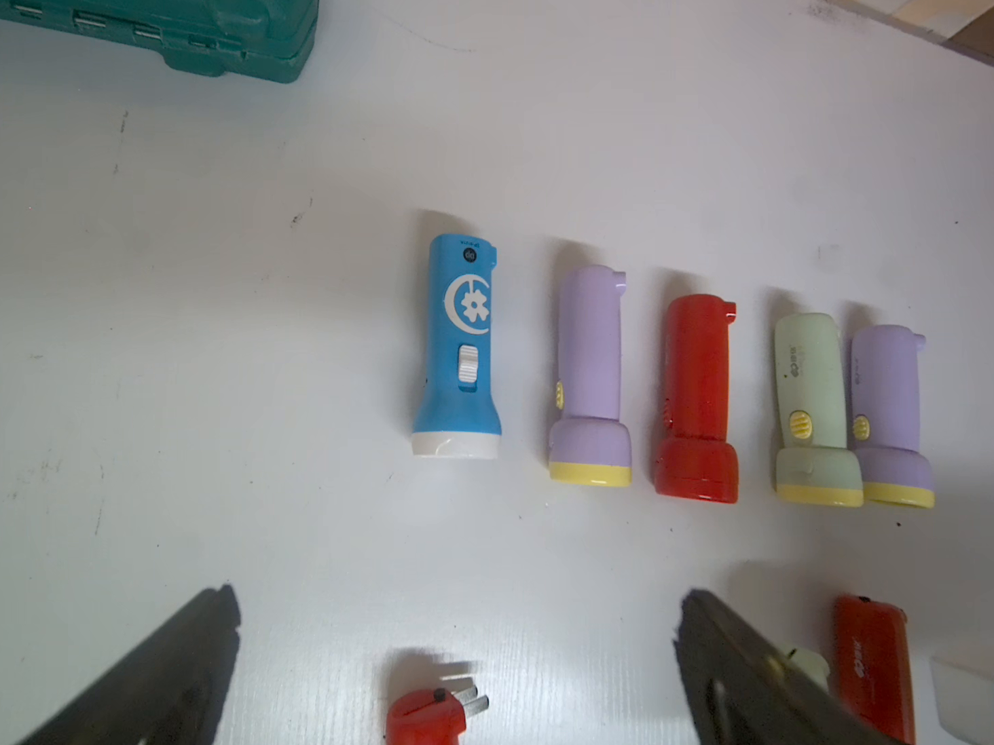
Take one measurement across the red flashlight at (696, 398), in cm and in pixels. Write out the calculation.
Actual size ~ 11.9 cm
Edge pixels: (696, 294), (696, 499)
Apparent size = 499 - 294 = 205 px
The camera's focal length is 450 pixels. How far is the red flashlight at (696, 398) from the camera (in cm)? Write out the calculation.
Distance from the camera = focal length * actual size / apparent size = 450 * 11.9 / 205 = 26.1 cm
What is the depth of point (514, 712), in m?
0.258
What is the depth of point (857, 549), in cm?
33.7
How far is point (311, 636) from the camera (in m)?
0.236
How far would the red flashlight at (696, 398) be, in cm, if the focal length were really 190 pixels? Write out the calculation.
Distance from the camera = focal length * actual size / apparent size = 190 * 11.9 / 205 = 11.0 cm
